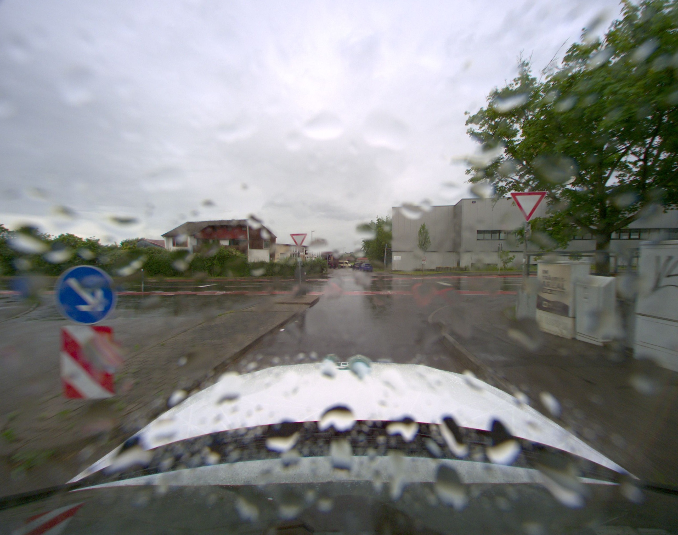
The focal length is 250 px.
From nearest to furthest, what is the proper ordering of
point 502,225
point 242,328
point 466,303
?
point 242,328
point 466,303
point 502,225

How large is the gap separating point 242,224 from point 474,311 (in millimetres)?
37280

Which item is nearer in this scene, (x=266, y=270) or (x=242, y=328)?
(x=242, y=328)

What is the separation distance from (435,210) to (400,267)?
35.7ft

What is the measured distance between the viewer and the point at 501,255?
30076 mm

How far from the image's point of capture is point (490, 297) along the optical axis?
37.2ft

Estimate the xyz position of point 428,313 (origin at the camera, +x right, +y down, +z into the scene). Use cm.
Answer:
(273, 151, 817)

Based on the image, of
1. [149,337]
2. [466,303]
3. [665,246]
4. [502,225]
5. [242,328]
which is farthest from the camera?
[502,225]

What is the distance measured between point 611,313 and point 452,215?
1594 inches

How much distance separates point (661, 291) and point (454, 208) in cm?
4141

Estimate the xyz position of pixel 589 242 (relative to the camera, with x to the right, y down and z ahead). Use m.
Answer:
(32.14, -3.10, 33.21)

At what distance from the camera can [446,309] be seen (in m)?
8.53

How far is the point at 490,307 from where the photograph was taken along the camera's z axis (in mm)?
8905

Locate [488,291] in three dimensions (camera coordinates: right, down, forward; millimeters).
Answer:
(8512, 1469, 14893)

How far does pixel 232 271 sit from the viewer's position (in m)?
30.4

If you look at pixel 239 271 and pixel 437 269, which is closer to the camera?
pixel 239 271

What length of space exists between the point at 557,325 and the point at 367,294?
974cm

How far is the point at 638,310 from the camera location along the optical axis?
346cm

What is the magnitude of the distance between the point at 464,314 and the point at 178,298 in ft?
24.2

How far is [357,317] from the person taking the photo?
7.61 metres

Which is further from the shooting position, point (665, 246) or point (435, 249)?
point (435, 249)

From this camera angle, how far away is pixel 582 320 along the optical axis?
433 centimetres

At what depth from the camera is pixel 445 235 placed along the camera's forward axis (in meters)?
41.6
